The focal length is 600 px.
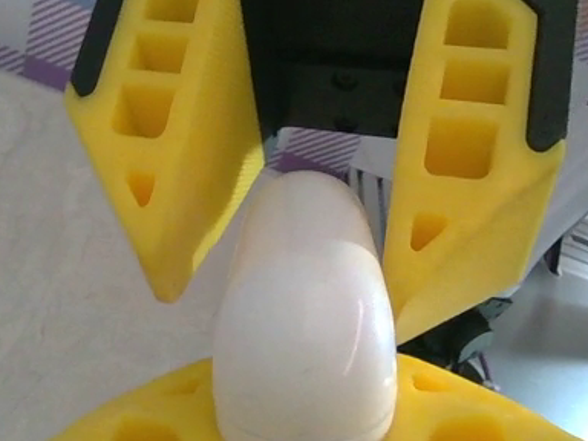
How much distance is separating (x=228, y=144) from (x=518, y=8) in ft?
0.202

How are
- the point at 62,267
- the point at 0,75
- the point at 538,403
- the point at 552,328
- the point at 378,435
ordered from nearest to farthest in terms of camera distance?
the point at 378,435 → the point at 62,267 → the point at 538,403 → the point at 0,75 → the point at 552,328

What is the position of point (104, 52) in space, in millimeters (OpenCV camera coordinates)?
(-35, -31, 110)

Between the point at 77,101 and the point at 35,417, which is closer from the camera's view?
the point at 77,101

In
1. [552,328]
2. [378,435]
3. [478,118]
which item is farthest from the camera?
[552,328]

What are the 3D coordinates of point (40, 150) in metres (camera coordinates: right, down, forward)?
(-0.257, -0.071, 0.608)

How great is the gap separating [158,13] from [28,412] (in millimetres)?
380

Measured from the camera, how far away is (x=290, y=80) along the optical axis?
158mm

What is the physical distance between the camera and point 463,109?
0.094 m

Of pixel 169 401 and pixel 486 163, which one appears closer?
pixel 169 401

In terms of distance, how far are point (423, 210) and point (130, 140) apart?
5.0cm

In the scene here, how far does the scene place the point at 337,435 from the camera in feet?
0.208

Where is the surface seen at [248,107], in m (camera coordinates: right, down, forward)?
(-0.010, -0.026, 0.136)

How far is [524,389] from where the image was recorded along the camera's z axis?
62.3cm

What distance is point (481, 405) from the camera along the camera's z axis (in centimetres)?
7.4

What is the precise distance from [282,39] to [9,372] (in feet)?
1.235

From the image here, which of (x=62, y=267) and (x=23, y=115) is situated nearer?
(x=62, y=267)

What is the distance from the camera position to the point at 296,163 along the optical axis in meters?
0.814

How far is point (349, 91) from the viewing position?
0.156 m

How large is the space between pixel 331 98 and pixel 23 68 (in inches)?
28.05

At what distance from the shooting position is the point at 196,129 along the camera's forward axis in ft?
0.347

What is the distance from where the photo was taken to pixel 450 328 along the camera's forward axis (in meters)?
0.478
